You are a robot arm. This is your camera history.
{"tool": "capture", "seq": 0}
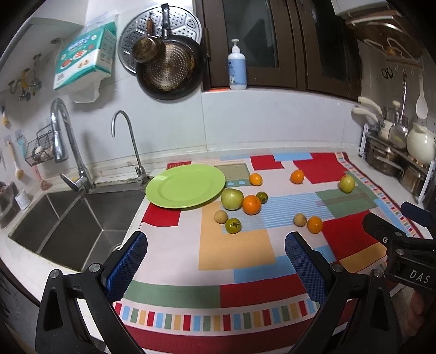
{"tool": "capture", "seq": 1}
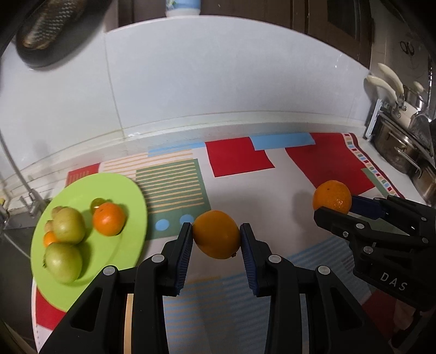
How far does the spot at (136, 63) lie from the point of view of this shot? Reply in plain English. The spot at (136, 63) is at a depth of 7.4 inches.
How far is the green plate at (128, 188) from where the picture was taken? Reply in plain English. The green plate at (128, 188) has a depth from the camera of 8.3 inches.
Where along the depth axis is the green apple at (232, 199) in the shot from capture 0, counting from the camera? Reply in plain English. The distance from the camera to the green apple at (232, 199) in the shot from capture 0 comes out to 13.6 inches.
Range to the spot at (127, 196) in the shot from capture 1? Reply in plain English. The scene depth at the spot at (127, 196) in the shot from capture 1 is 8.0 inches.
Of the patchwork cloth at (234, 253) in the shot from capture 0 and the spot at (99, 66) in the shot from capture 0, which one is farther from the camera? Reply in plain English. In terms of distance to the camera, between the spot at (99, 66) in the shot from capture 0 and the patchwork cloth at (234, 253) in the shot from capture 0 the larger belongs to the spot at (99, 66) in the shot from capture 0.
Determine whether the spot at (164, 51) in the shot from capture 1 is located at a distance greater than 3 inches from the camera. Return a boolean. True
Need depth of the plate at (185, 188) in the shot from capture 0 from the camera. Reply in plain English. In camera coordinates, the plate at (185, 188) in the shot from capture 0 has a depth of 17.9 inches.
